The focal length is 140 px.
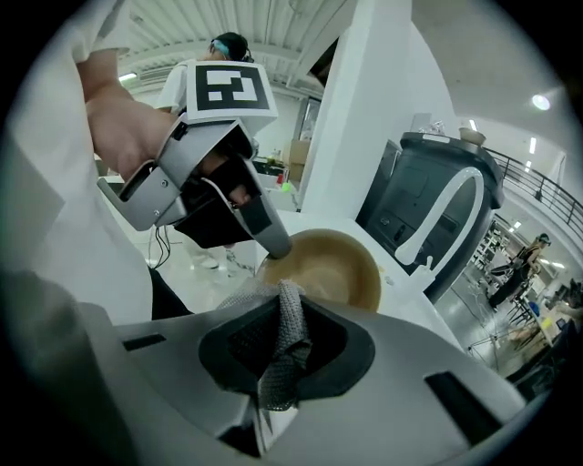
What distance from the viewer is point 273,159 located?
1.635 metres

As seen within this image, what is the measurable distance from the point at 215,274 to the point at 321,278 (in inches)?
48.15

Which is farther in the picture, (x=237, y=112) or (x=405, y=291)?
(x=405, y=291)

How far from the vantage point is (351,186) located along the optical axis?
0.585 m

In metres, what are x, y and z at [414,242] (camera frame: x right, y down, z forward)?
(0.169, 0.019, 0.153)

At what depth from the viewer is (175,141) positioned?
0.200 feet

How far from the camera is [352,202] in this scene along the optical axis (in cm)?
63.7

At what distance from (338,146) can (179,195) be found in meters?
0.563

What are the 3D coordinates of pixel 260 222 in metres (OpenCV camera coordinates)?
(-0.026, -0.005, 0.110)

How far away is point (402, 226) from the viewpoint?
55.8cm

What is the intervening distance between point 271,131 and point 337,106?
2.830m

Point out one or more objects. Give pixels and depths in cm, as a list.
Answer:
- cloth [284,339]: 7.1 cm

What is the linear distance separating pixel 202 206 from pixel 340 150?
0.553m

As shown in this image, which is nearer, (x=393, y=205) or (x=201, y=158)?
(x=201, y=158)

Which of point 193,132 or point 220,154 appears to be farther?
point 220,154

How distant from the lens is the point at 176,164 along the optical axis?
0.066 metres

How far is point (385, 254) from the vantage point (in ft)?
1.510

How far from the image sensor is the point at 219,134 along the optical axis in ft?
0.226
